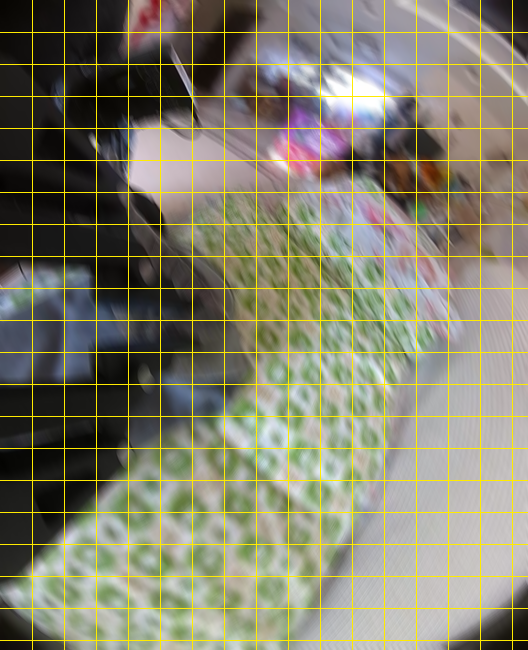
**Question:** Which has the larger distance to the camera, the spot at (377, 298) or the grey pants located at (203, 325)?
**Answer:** spot at (377, 298)

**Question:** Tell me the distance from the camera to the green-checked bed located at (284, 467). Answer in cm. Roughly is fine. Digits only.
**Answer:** 28

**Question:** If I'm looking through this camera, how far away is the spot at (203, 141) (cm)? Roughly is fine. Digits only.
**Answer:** 160

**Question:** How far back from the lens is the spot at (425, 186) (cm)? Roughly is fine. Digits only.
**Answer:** 167

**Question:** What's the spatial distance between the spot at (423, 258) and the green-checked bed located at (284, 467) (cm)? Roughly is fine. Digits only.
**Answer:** 45

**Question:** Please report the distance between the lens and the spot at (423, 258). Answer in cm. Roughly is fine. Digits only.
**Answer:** 41

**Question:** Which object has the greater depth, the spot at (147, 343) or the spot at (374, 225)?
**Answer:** spot at (374, 225)

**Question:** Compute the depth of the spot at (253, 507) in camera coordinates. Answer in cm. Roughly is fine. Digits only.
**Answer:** 24

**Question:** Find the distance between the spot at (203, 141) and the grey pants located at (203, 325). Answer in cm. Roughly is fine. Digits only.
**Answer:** 213

